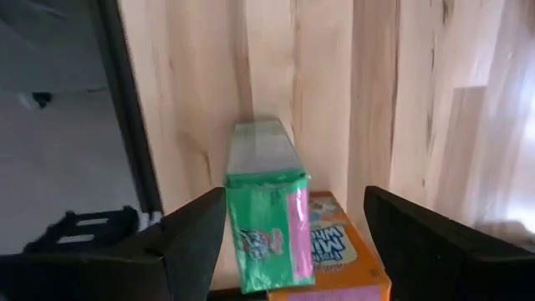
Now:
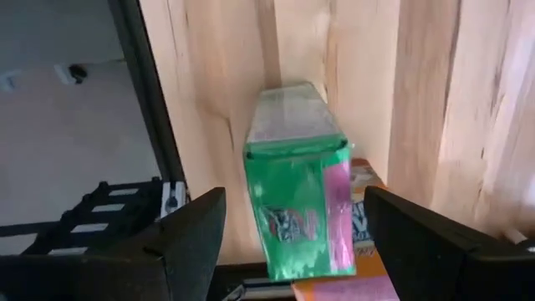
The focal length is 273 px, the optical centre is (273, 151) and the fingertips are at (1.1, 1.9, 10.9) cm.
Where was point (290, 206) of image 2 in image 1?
[260, 228]
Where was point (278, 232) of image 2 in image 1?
[250, 250]
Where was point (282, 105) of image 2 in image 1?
[254, 141]
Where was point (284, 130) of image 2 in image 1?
[256, 163]
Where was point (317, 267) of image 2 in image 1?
[282, 279]
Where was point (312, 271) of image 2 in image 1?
[278, 282]
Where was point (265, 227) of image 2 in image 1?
[240, 245]
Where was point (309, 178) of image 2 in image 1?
[276, 204]
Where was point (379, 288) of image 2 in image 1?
[340, 298]
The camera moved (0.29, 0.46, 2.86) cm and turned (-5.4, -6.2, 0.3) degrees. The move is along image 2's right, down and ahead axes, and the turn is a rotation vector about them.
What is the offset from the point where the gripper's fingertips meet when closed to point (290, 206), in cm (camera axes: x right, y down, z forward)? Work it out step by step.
In image 1: (260, 228)
Lens distortion: small
Without the rotation = (260, 228) rotated by (5.4, 6.2, -0.3) degrees = (290, 201)
Disparity in y = 201 - 206 = -5 px, too small to triangulate
Estimated depth ≈ 11.3 cm
Right of the camera = (x - centre x) × depth / focal length = (290 - 273) × 11.3 / 273 = 0.7 cm
Down from the camera = (y - centre y) × depth / focal length = (206 - 151) × 11.3 / 273 = 2.3 cm
From the fingertips = (right, down, depth) - fingertips = (0.7, 2.3, 11.3) - (1.1, 1.9, 10.9) = (-0.4, 0.4, 0.4) cm
Between the fingers? yes
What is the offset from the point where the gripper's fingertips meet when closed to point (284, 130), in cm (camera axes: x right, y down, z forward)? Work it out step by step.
In image 1: (256, 163)
Lens distortion: small
Without the rotation = (256, 163) rotated by (5.4, 6.2, -0.3) degrees = (286, 137)
Disparity in y = 137 - 130 = 7 px, too small to triangulate
Estimated depth ≈ 12.4 cm
Right of the camera = (x - centre x) × depth / focal length = (284 - 273) × 12.4 / 273 = 0.5 cm
Down from the camera = (y - centre y) × depth / focal length = (130 - 151) × 12.4 / 273 = -1.0 cm
From the fingertips = (right, down, depth) - fingertips = (0.5, -1.0, 12.4) - (1.1, 1.9, 10.9) = (-0.6, -2.9, 1.5) cm
Between the fingers? no
